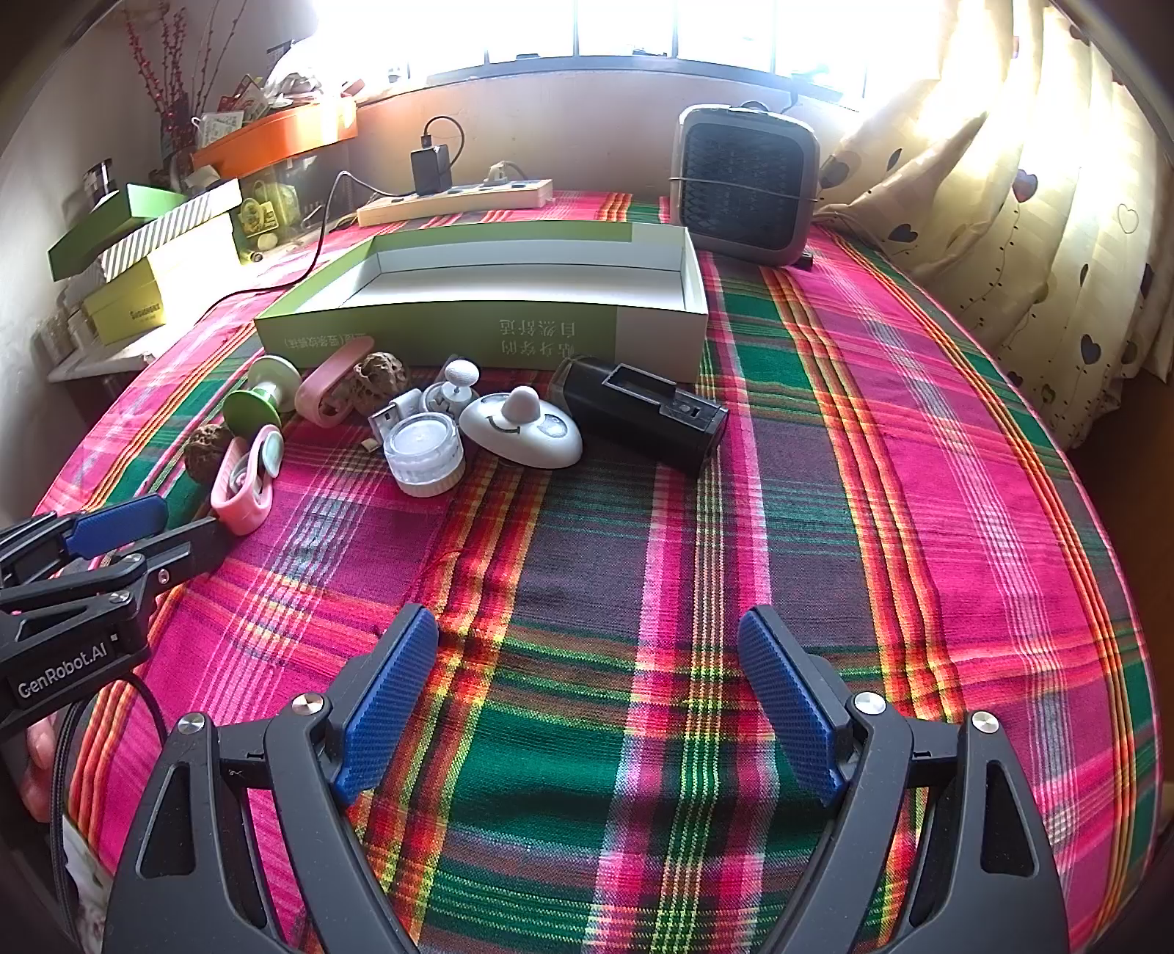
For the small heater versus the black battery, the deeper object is the small heater.
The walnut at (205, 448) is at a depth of 145 mm.
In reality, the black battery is 28 mm wide.
